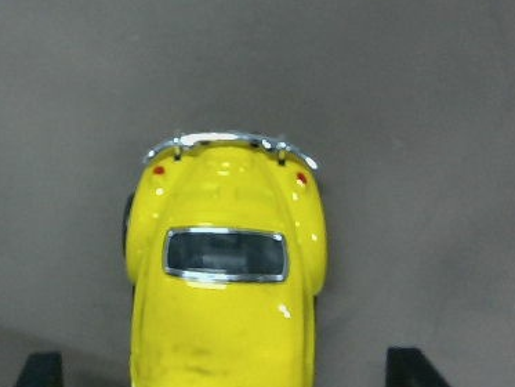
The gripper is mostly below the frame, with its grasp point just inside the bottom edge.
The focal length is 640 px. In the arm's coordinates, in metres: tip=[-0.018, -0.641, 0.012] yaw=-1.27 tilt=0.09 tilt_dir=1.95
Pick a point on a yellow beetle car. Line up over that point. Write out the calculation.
Yellow beetle car: pixel (224, 219)
Spot straight below the gripper: (222, 378)
Gap right in the image ~ 0.001 m
Gap up in the image ~ 0.044 m
Image right, in the arm's axes = (cos(yaw), sin(yaw)) = (cos(-1.27), sin(-1.27)) = (0.296, -0.955)
Image up, in the arm's axes = (-sin(yaw), cos(yaw)) = (0.955, 0.296)
Move = gap right * image right + gap up * image up = 0.001 * (0.296, -0.955) + 0.044 * (0.955, 0.296) = (0.042, 0.012) m
New position = tip + move = (-0.018, -0.641) + (0.042, 0.012) = (0.024, -0.629) m
Length of the move = sqrt(0.042**2 + 0.012**2) = 0.044 m
Lined up before moving (within 0.02 m)? 0.044 >= 0.02, so no
